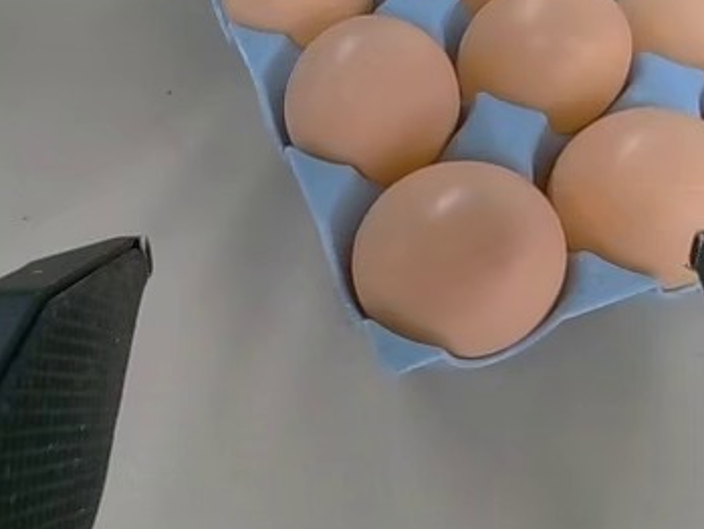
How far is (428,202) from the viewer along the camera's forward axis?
15.9 cm

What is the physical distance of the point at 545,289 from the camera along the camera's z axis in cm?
15.8

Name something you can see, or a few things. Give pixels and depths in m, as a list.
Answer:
- whole carton (503, 136): 0.186 m

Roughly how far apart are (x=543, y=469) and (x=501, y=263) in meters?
0.042

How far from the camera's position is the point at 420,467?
0.538 feet

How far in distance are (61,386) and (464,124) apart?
0.434ft

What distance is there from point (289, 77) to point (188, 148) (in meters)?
0.041

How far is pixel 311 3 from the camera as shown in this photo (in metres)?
0.208

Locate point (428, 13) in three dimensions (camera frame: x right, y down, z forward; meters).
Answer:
(0.021, -0.068, 0.210)

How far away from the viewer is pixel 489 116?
19.0cm

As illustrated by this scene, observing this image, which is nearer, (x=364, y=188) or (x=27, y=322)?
(x=27, y=322)

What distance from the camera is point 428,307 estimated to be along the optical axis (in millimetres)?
156

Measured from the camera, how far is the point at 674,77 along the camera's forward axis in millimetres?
200

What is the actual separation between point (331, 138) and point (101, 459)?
0.358 feet

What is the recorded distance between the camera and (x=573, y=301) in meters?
0.164

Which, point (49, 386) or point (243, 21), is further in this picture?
point (243, 21)

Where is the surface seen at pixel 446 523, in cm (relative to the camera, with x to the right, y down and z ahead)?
(1.8, 5.0, 15.6)
